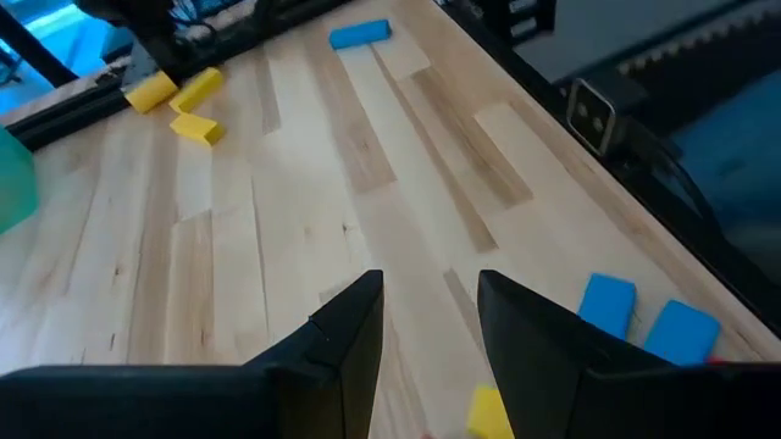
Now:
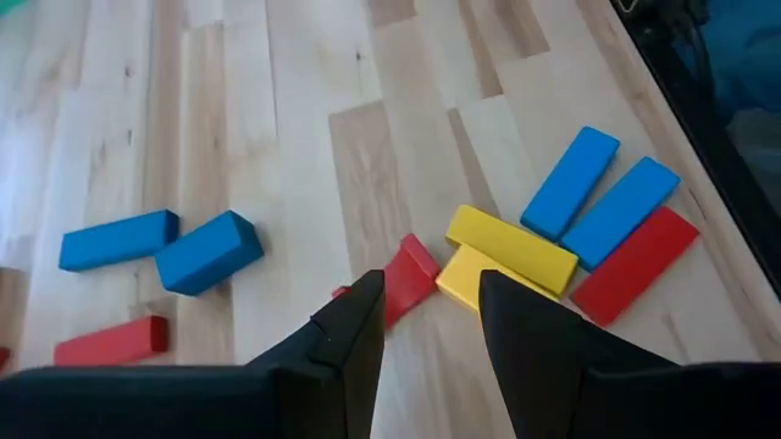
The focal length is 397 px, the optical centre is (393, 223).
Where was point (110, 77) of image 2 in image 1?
[99, 280]
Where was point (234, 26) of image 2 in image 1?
[223, 214]
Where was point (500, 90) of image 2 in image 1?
[494, 244]
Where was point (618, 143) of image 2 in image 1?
[634, 286]
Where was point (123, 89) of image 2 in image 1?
[111, 291]
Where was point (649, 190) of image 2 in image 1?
[690, 339]
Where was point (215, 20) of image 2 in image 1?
[204, 209]
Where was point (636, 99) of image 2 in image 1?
[637, 234]
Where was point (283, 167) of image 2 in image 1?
hidden
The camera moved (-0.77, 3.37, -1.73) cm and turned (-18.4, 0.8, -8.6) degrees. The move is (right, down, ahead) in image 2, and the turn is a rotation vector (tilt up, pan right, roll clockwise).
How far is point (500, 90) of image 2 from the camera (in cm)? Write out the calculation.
In image 1: (494, 244)
Lens distortion: small
Corrected for the turn = (494, 244) rotated by (18.4, -0.8, 8.6) degrees = (496, 130)
Shift in y = 130 - 90 = 40 px
Pixels from centre = 130 - 223 = -93 px
Depth = (focal length * move down - pixels from centre * move ahead) / shift = (397 * 3.37 - (-93) * (-1.73)) / 40 = (1337.89 - 160.89) / 40 = 1177 / 40 = 29.4 cm
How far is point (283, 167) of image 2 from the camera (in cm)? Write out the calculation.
In image 1: hidden, so can't triangulate
Depth ~ 30.3 cm
